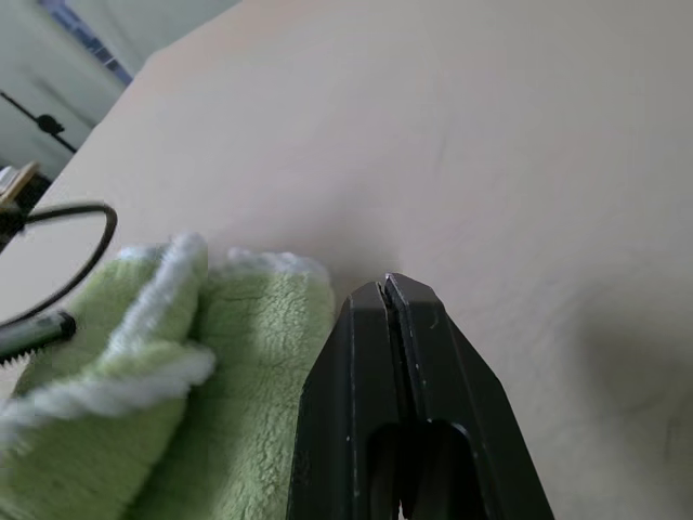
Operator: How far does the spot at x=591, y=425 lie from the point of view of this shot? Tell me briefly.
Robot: Estimated at 108mm.
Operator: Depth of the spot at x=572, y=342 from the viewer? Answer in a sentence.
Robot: The spot at x=572, y=342 sits about 121mm away.
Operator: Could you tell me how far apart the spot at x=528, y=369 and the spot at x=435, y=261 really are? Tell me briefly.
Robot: Straight line: 53mm.
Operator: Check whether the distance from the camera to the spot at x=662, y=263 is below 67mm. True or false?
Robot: false
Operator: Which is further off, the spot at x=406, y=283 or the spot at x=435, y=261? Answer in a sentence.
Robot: I'd go with the spot at x=435, y=261.
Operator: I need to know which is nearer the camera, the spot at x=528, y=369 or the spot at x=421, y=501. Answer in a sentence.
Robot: The spot at x=421, y=501 is nearer the lens.
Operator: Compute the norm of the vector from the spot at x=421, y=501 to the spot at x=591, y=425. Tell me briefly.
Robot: Estimated: 69mm.
